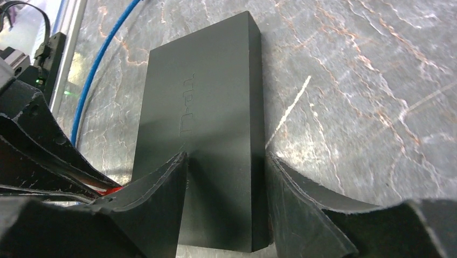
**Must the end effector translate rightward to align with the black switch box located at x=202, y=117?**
No

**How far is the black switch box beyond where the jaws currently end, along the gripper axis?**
1.0 in

